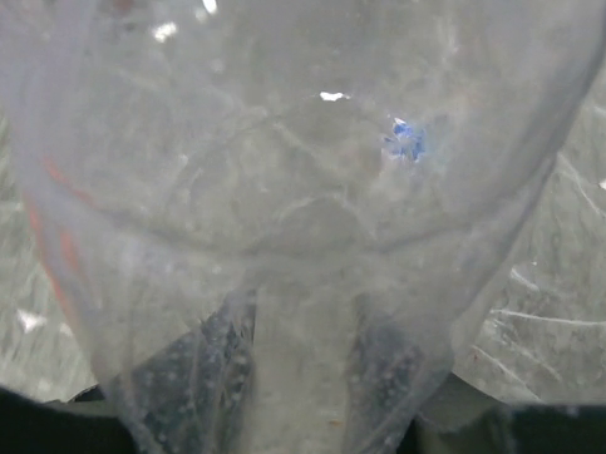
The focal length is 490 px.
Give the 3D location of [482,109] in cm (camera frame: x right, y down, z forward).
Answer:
(11.8, -7.7, 31.9)

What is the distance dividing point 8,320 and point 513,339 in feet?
1.081

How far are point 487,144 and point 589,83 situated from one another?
0.294ft

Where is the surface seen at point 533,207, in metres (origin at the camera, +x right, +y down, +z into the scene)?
(0.142, -0.012, 0.295)

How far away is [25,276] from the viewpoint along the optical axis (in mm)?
355

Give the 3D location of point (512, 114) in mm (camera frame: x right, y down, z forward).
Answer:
(136, -73, 315)

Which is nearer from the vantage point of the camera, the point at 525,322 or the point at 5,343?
the point at 525,322

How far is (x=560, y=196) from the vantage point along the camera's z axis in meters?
0.292

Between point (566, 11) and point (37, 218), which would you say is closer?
point (566, 11)

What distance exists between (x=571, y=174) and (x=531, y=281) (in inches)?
2.99

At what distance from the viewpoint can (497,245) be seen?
0.941 feet

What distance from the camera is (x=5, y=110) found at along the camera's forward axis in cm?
43.5

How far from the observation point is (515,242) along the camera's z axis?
0.287 meters

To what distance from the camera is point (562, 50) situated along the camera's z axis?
32.8 centimetres

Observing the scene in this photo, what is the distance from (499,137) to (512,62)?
5.9 centimetres

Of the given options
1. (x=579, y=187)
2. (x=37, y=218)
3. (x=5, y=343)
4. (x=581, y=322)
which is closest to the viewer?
(x=581, y=322)

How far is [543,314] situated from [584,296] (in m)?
0.025

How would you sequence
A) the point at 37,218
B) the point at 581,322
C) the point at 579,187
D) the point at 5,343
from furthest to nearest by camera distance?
the point at 37,218 > the point at 5,343 > the point at 579,187 > the point at 581,322

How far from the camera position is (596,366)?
0.248 m

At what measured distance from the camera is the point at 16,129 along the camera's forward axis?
0.421m

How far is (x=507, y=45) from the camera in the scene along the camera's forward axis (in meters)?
0.334

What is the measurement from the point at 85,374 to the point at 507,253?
271 millimetres
